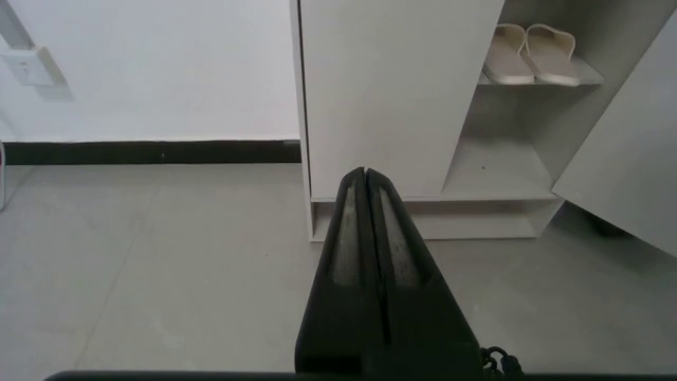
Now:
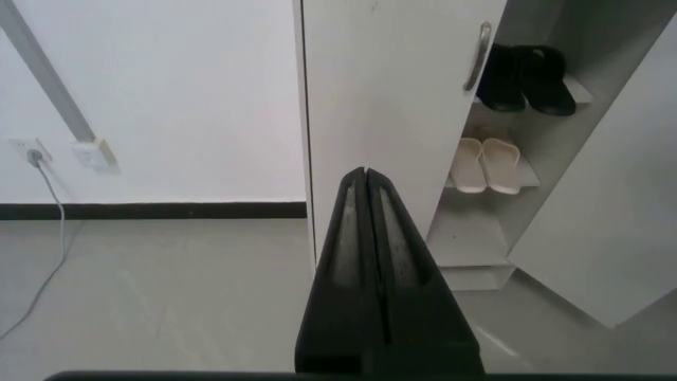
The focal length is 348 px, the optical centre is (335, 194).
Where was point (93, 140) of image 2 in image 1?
[31, 47]
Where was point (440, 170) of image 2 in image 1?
[481, 28]
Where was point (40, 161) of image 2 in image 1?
out of view
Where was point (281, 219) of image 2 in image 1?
[271, 163]
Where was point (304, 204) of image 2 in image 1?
[297, 142]
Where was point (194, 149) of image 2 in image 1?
[159, 63]
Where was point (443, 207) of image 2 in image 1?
[468, 137]
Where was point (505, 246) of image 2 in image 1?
[546, 176]
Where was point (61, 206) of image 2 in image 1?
[3, 146]
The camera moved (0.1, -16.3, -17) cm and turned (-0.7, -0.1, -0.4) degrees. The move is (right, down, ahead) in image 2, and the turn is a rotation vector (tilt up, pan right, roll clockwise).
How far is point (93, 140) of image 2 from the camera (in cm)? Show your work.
In image 1: (31, 47)
Lens distortion: small
Without the rotation = (31, 47) rotated by (0.7, 0.1, 0.4) degrees = (32, 40)
Disparity in y = 40 − 140 = -100 px
Pixels from centre = 40 − 194 = -154 px
Depth = (focal length × move down − pixels from centre × move ahead) ÷ disparity = (348 × (-16.3) − (-154) × (-17)) ÷ (-100) = (-5672.4 − 2618) ÷ (-100) = -8290.4 ÷ (-100) = 82.9 cm
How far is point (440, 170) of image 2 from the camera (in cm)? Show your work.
In image 1: (481, 28)
Lens distortion: small
Without the rotation = (481, 28) rotated by (0.7, 0.1, 0.4) degrees = (484, 24)
Disparity in y = 24 − 170 = -146 px
Pixels from centre = 24 − 194 = -170 px
Depth = (focal length × move down − pixels from centre × move ahead) ÷ disparity = (348 × (-16.3) − (-170) × (-17)) ÷ (-146) = (-5672.4 − 2890) ÷ (-146) = -8562.4 ÷ (-146) = 58.6 cm
